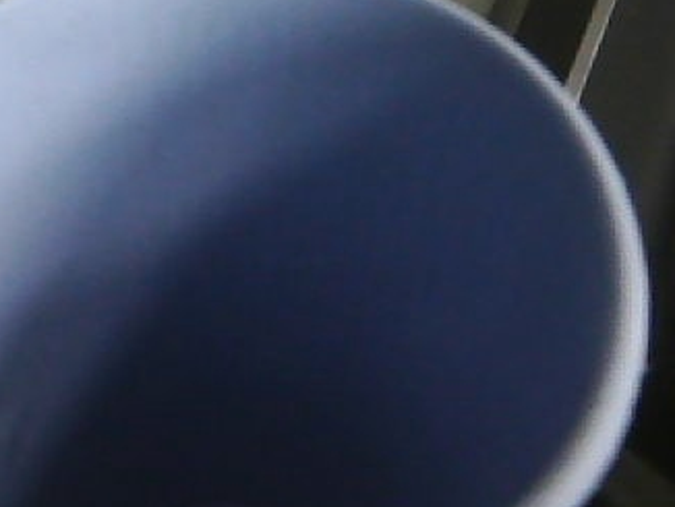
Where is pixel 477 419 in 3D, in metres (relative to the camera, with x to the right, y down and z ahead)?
(0.016, 0.020, 0.126)

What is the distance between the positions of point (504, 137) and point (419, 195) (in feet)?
0.061

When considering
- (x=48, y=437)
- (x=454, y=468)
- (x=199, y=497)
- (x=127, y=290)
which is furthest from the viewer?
(x=199, y=497)

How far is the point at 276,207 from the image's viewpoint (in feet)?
0.504

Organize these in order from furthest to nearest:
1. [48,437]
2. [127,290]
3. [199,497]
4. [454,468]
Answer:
1. [199,497]
2. [127,290]
3. [454,468]
4. [48,437]

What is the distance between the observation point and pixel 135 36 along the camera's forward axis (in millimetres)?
135

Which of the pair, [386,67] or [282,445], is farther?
[282,445]

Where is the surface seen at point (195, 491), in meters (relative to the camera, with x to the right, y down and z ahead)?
(-0.024, 0.040, 0.171)

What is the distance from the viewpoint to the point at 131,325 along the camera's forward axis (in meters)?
0.154

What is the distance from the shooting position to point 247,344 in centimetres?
15.9

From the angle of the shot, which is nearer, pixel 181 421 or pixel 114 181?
pixel 114 181

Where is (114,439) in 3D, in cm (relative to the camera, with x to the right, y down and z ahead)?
(-3.5, 2.9, 15.7)

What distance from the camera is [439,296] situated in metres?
0.133

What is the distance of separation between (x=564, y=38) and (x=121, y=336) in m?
0.226

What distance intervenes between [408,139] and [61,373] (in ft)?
0.198

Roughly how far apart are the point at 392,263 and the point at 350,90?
2.5 centimetres

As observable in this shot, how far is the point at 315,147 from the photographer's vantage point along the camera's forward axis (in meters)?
0.148

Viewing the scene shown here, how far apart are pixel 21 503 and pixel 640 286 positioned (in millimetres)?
60

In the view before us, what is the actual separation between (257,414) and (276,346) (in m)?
0.013

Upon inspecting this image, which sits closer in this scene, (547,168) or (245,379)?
(547,168)

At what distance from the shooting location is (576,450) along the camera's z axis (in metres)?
0.091

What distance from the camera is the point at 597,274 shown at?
10.5 centimetres

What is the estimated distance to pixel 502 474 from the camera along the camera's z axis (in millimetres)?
116
